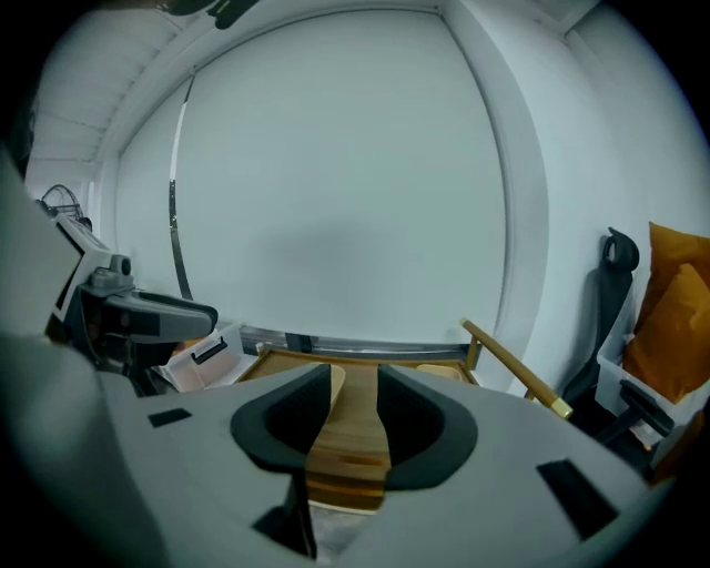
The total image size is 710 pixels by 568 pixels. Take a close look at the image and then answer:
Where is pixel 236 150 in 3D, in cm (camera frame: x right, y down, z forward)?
(-56.0, -63.8, 57.5)

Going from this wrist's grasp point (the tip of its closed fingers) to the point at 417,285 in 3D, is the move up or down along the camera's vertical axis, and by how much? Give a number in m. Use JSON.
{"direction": "up", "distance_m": 0.045}

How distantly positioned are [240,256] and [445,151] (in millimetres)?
954

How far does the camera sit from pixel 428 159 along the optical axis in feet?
1.550

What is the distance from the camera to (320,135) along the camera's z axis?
51.2 centimetres

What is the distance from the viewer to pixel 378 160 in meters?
0.505

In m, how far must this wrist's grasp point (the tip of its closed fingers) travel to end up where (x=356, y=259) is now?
0.515

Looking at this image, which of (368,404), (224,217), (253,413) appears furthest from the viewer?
(224,217)

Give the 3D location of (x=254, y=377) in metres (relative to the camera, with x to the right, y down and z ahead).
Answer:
(-0.286, 0.272, 0.404)

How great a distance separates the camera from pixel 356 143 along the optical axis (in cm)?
50.1

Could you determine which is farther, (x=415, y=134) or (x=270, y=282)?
(x=270, y=282)

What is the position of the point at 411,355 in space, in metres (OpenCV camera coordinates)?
(0.299, 0.379, 0.815)

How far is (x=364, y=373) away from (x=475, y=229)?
1.974 ft

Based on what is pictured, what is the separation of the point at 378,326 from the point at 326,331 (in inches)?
8.80

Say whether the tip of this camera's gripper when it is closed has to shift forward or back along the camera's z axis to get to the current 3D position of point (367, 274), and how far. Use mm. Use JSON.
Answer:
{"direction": "forward", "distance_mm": 500}

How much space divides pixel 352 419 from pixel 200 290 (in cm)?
111.1

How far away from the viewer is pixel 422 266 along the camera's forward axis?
0.563 m

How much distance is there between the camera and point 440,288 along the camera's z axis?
56.7 cm

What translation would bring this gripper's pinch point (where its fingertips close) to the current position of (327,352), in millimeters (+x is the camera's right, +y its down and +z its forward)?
(-139, 333, 786)

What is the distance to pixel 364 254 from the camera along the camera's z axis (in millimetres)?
593

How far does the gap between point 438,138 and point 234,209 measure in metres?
0.898

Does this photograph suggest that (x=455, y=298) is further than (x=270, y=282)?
No

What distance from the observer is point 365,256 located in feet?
1.948

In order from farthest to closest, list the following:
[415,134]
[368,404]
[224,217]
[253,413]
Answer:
1. [224,217]
2. [415,134]
3. [368,404]
4. [253,413]

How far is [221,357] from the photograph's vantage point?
0.636 metres

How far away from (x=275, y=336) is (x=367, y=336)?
2.003 feet
